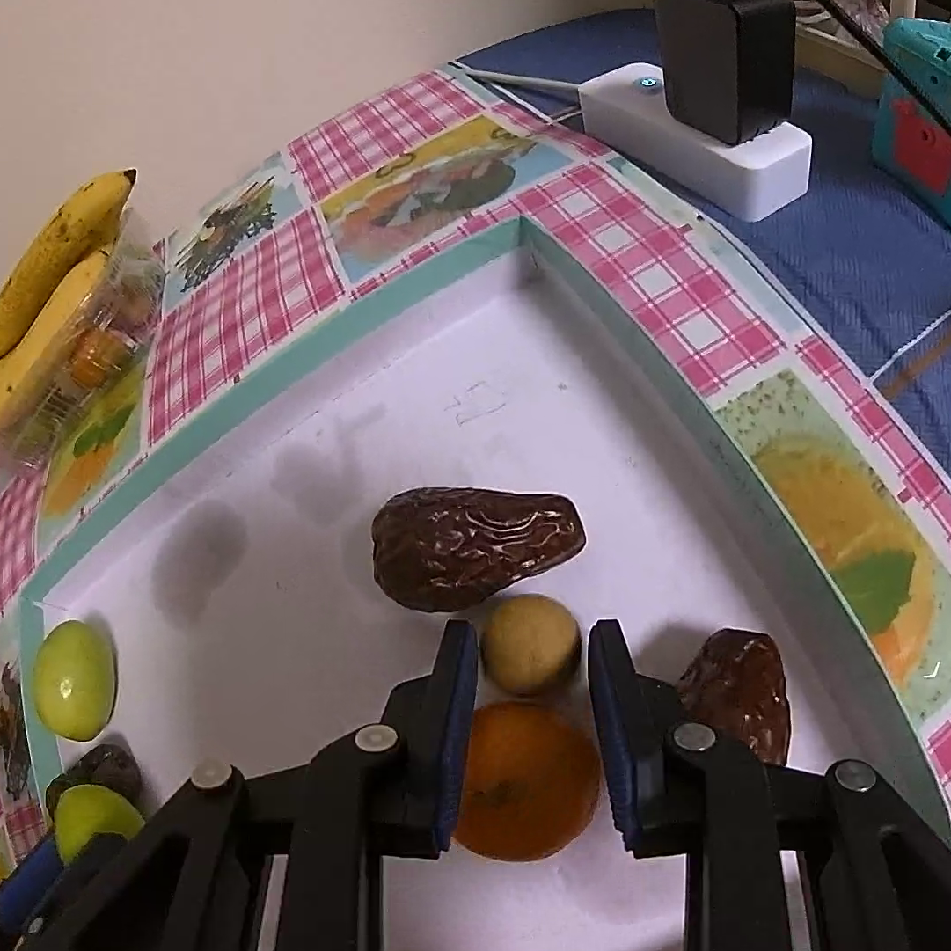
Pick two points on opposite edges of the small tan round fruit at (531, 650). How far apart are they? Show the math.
Real size ~ 2.4 cm
Opposite edges: (523, 593), (539, 697)
Size in pixels = sqrt((539 - 523)**2 + (697 - 593)**2) = 105 px
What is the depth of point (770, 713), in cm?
10.3
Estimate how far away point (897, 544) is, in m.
0.129
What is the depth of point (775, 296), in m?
0.166
